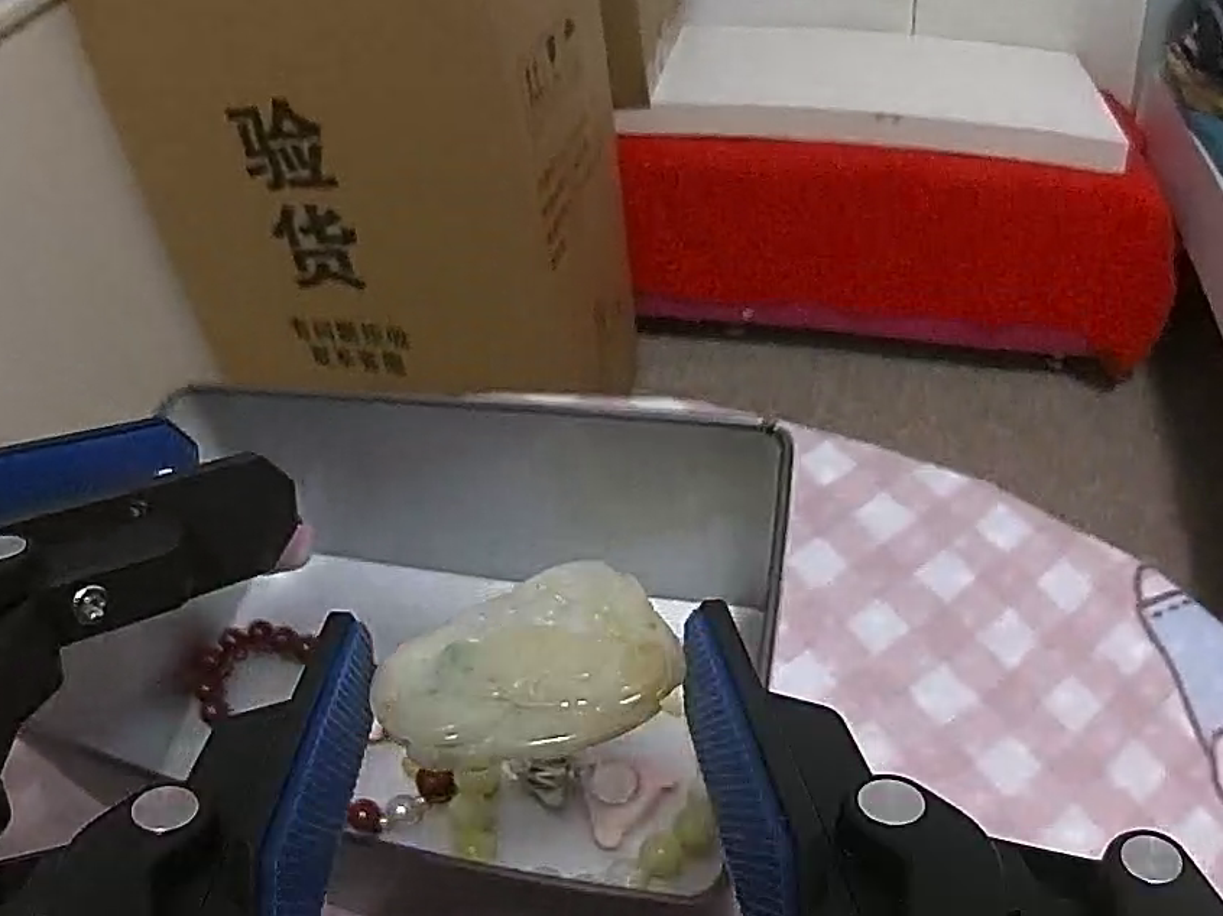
To reach where the cardboard box at (378,100) sits, must the pale green jade pendant move closer to the camera or farther from the camera?
=> farther
What is the depth of the pale green jade pendant relative to the silver metal tin at (479,476), as seen from the camera: closer or farther?
=> closer
In the robot's view, is the pale green jade pendant wider than 0.05 meters? Answer yes or no.
=> no
To be centred horizontally in the shot, must the cardboard box at (378,100) move to the right or to the left?
=> right
In the image, is the cardboard box at (378,100) up or down from the silver metal tin at (479,476)?
=> up
